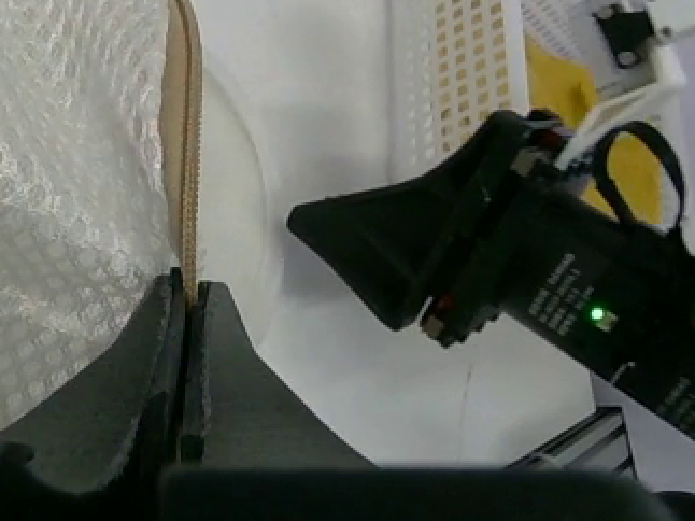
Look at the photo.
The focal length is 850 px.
Along the camera's viewing axis, pixel (248, 261) is 41.3 centimeters out.
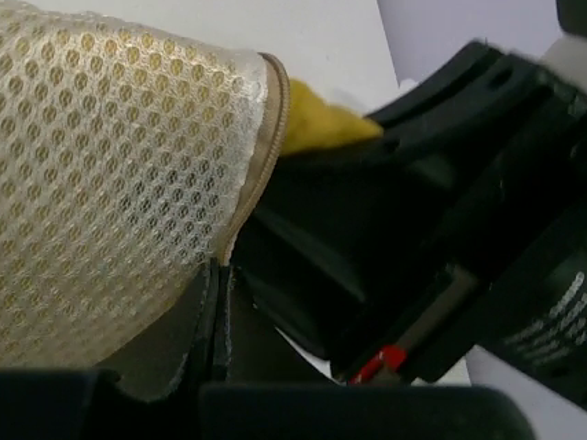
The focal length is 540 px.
Along the camera's viewing axis, pixel (446, 142) is 14.0 centimeters out.
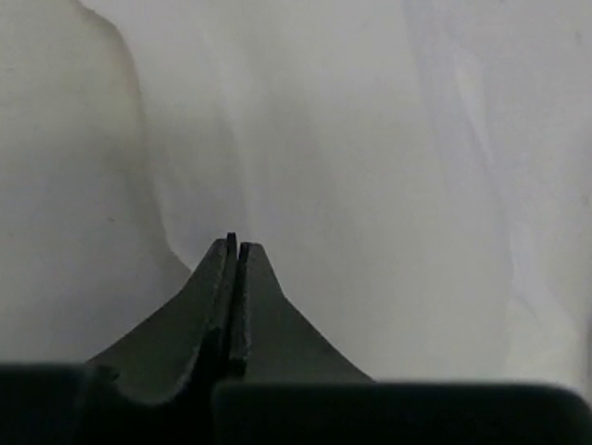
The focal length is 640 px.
Along the camera's viewing axis, pixel (252, 156) is 18.8 centimeters out.
